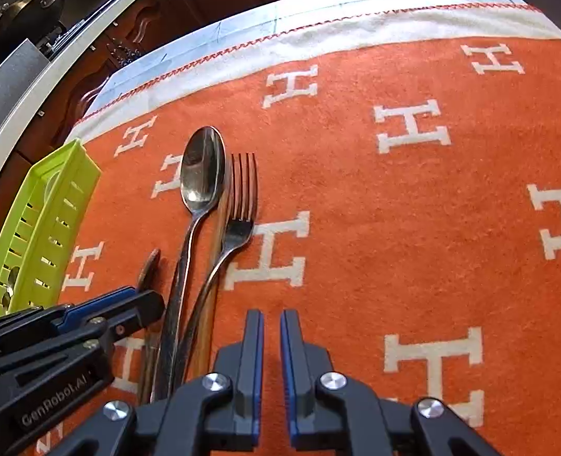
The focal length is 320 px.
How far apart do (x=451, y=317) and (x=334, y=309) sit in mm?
56

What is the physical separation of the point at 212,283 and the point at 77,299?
0.14m

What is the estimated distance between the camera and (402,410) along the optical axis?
0.07 m

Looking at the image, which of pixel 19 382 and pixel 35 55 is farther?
pixel 35 55

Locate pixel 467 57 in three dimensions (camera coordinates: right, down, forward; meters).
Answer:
(0.152, -0.138, 0.197)

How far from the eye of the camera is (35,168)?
0.30 m

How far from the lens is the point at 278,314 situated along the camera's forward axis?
0.16 metres

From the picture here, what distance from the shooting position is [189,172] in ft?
0.69

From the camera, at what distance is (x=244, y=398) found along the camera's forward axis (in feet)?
0.23

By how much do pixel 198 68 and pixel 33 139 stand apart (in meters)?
0.37

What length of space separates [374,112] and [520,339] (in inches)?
6.46

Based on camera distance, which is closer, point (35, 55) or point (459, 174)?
point (459, 174)

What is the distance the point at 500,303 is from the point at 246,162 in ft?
0.58

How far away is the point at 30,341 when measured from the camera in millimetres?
127

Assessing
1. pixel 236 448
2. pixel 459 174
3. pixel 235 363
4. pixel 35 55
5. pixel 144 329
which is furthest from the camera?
pixel 35 55

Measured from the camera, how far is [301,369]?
84 millimetres

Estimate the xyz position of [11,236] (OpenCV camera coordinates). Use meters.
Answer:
(-0.308, 0.007, 0.268)

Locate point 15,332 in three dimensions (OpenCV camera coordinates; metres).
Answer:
(-0.141, 0.055, 0.119)

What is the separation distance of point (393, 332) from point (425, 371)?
2.4 cm

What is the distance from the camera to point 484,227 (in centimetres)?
13.8

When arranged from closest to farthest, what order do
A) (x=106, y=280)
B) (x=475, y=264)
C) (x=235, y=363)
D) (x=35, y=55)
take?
(x=235, y=363) → (x=475, y=264) → (x=106, y=280) → (x=35, y=55)

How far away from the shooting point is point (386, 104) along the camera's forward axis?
200mm

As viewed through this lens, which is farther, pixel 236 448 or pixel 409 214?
pixel 409 214
